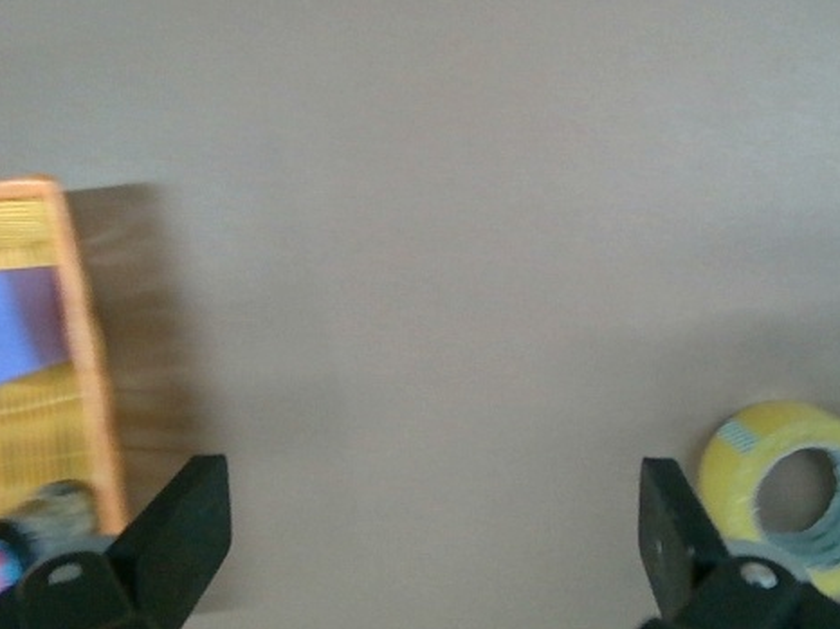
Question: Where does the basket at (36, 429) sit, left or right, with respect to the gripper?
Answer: left

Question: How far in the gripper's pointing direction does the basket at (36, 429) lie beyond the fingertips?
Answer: 27.6 centimeters

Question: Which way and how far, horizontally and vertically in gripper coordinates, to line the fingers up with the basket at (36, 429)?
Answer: left: 27.5 centimeters, then down: 8.8 centimeters

